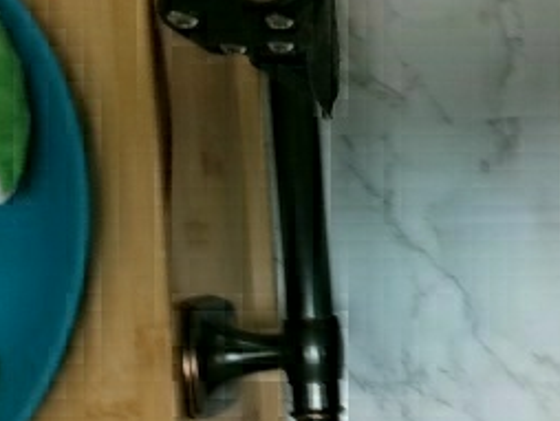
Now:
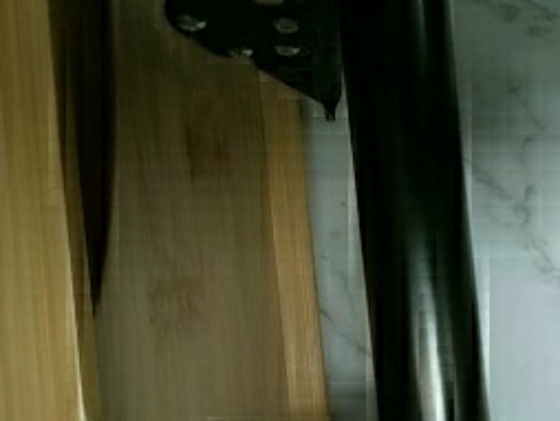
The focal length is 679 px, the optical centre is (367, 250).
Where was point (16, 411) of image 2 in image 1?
[138, 254]
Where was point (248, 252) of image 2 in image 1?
[231, 218]
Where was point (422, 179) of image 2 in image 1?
[304, 177]
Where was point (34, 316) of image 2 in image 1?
[146, 219]
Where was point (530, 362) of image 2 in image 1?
[389, 289]
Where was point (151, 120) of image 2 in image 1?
[187, 149]
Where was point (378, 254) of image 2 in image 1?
[285, 209]
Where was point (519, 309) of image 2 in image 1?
[384, 259]
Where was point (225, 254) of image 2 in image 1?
[219, 216]
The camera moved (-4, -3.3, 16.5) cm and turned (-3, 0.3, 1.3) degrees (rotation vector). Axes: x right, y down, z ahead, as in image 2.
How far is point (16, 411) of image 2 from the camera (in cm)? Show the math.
Same point in image 1: (138, 254)
Lens distortion: small
Corrected for the turn = (138, 254) rotated by (3, -0.3, -1.3) degrees = (134, 224)
Parallax in y = 224 − 411 = -187 px
Pixels from centre = 224 − 250 = -26 px
Depth = (focal length × move down − pixels from centre × move ahead) / parallax = (679 × (-3.3) − (-26) × 16.5) / (-187) = (-2240.7 − (-429)) / (-187) = -1811.7 / (-187) = 9.7 cm
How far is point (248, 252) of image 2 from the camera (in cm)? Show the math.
Same point in image 1: (231, 218)
Lens distortion: small
Corrected for the turn = (231, 218) rotated by (3, -0.3, -1.3) degrees = (226, 185)
Parallax in y = 185 − 252 = -67 px
Pixels from centre = 185 − 250 = -65 px
Depth = (focal length × move down − pixels from centre × move ahead) / parallax = (679 × (-3.3) − (-65) × 16.5) / (-67) = (-2240.7 − (-1072.5)) / (-67) = -1168.2 / (-67) = 17.4 cm
